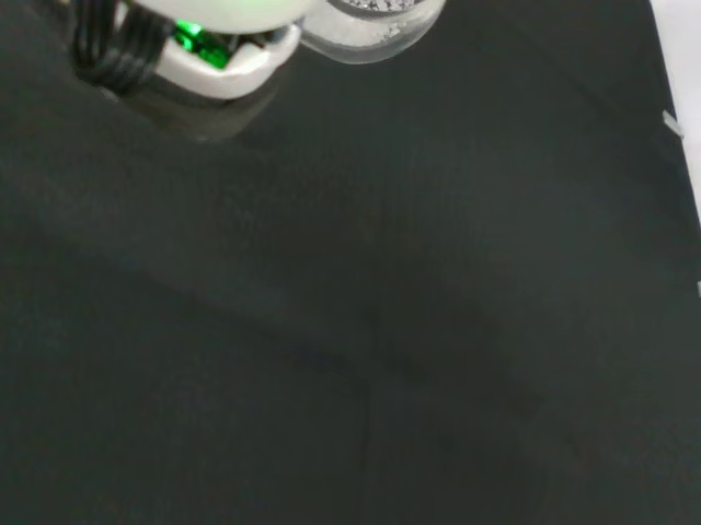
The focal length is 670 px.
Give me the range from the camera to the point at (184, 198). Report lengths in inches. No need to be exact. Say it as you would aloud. fourteen inches
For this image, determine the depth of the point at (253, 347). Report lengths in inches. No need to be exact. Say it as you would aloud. fourteen inches
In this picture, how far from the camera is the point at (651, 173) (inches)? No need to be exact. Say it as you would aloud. thirty-one inches
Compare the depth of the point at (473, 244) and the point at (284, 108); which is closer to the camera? the point at (284, 108)
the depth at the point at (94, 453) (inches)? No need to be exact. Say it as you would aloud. eleven inches
